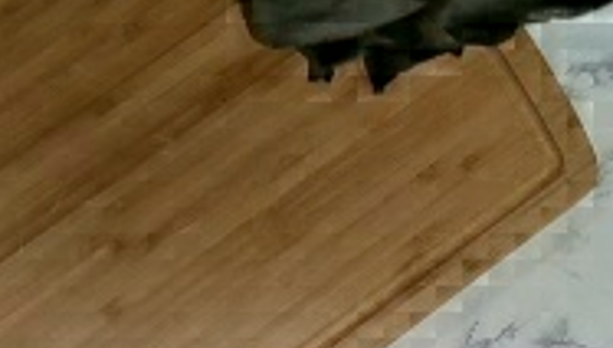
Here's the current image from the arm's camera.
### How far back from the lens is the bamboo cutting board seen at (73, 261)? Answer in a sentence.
I'd estimate 45.1 cm.

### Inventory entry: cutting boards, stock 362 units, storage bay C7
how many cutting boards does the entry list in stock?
The entry lists 362 units in stock.

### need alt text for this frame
Wrist-camera view of a grooved wooden board on a white and grey marbled surface.

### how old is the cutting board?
can't tell from a photo

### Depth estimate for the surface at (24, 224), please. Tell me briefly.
Estimated at 45.1 cm.

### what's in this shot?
A wooden cutting board with a groove near its edge lies on a pale marbled surface, with something dark and ragged-edged at the top of the frame.

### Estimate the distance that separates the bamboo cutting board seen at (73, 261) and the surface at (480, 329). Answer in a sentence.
They're about 19.4 cm apart.

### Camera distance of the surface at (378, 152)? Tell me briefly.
Around 48.3 cm.

